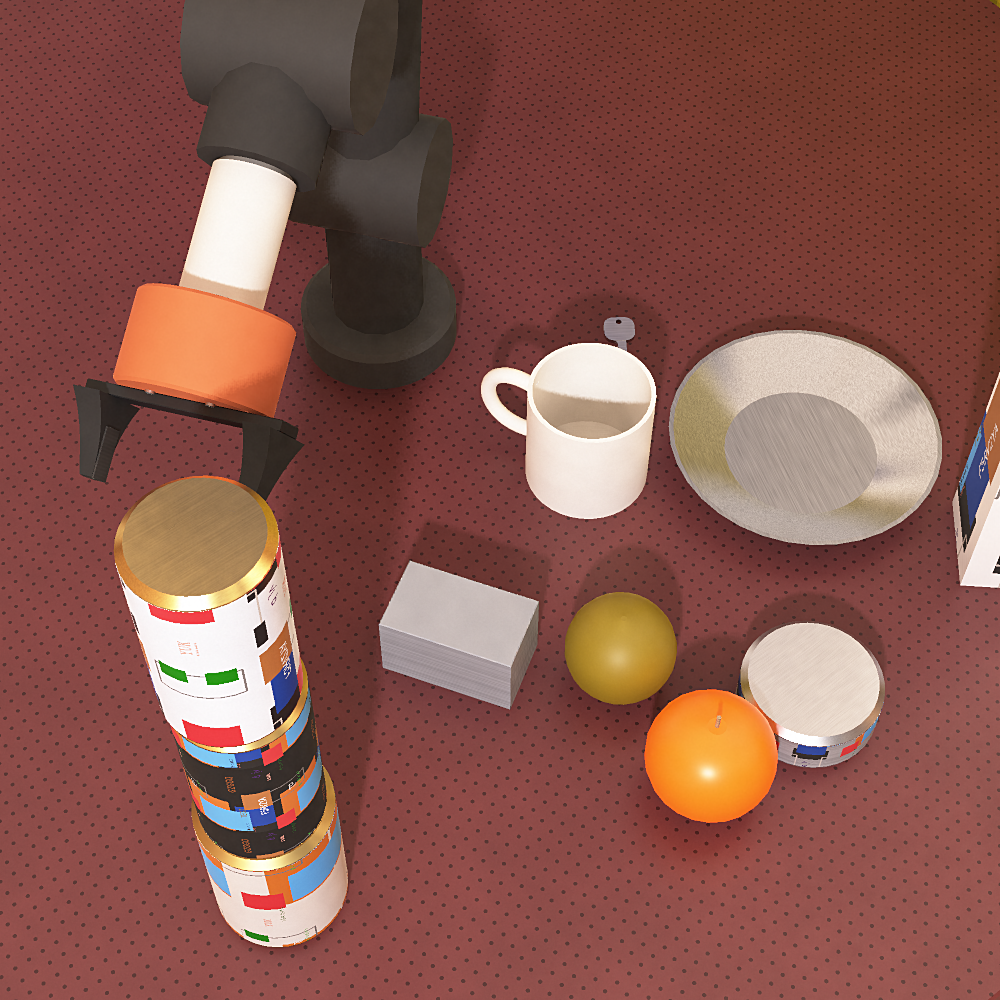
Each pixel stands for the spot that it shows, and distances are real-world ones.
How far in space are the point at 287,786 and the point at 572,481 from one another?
1.144 ft

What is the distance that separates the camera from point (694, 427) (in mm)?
1171

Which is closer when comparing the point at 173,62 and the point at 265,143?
the point at 265,143

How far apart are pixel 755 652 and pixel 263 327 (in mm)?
372

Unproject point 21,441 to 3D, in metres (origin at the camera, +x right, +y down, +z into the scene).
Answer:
(-0.320, -0.039, 1.181)

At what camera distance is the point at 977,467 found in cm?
108.9

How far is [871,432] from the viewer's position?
1183 mm

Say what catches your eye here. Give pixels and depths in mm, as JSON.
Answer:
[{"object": "key", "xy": [619, 331], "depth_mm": 1236}, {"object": "mug", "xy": [587, 409], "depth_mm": 1177}]

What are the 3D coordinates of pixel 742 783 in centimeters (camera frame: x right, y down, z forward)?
(13.4, 15.6, 97.4)

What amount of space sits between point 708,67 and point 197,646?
2.783ft

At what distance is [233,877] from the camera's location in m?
0.902

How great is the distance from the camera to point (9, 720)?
41.65 inches

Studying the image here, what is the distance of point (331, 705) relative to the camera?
3.493ft

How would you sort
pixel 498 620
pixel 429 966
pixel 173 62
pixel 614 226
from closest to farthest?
1. pixel 429 966
2. pixel 498 620
3. pixel 614 226
4. pixel 173 62

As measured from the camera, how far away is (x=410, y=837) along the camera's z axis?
3.329 ft

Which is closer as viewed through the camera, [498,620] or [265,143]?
[265,143]

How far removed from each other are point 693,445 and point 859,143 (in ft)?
1.110

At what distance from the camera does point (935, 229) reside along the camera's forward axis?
1299 mm
